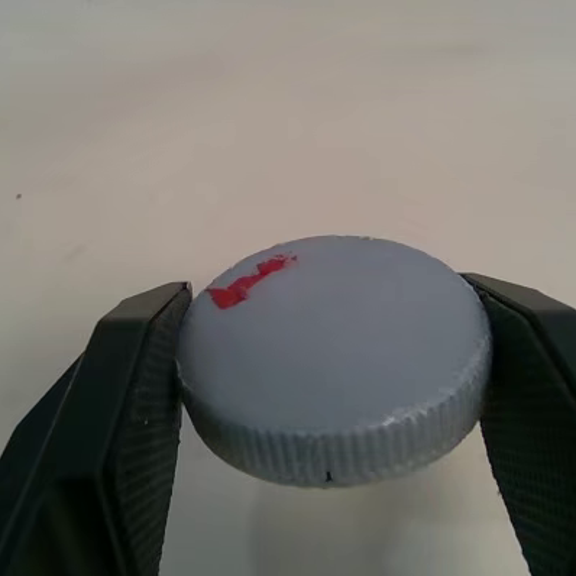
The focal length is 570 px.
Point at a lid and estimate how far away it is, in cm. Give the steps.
Location: (333, 355)
Opposite edges: (177, 361), (491, 361)
Size in the image = 491 - 177 = 314 px
Real size: about 4.4 cm
Distance = focal length * real size / size in the image = 570 * 4.4 / 314 = 8.0 cm
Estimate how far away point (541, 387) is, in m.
0.069
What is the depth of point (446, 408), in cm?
7.1
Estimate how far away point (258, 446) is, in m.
0.070
